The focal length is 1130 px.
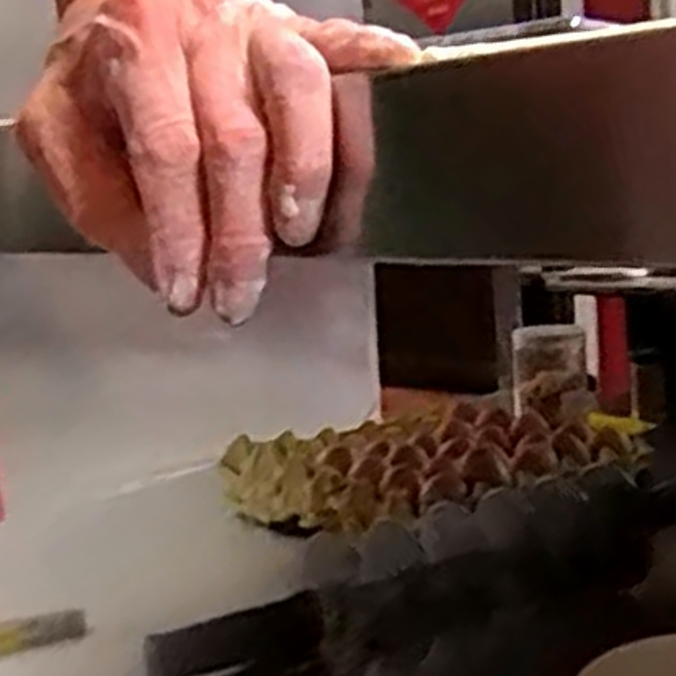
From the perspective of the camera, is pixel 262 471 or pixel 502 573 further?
pixel 262 471

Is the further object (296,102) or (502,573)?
(502,573)

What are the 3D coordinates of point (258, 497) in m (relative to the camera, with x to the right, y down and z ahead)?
(-0.069, 0.141, 1.071)

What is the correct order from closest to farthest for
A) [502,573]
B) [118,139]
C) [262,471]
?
1. [118,139]
2. [502,573]
3. [262,471]

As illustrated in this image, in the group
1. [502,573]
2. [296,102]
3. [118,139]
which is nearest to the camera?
[296,102]

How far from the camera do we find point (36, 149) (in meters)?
0.333

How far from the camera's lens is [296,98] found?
0.969ft

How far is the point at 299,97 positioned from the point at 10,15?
2498mm

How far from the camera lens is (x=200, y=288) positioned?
0.316m

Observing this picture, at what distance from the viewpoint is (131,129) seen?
304mm

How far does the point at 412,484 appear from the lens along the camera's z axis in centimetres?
95.6

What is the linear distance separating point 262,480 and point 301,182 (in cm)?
79.9

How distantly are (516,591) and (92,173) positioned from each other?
59.1 centimetres

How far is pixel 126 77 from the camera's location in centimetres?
30.7

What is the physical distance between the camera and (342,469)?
1033 mm

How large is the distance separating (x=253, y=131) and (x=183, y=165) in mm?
20

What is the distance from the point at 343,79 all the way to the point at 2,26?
8.151 ft

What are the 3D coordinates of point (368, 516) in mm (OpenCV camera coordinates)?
(27, 144, 960)

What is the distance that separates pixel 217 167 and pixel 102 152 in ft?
0.146

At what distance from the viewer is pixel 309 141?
0.297m

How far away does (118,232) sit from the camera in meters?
0.324

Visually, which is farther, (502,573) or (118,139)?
(502,573)

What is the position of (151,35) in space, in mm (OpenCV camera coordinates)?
(-51, -82, 307)
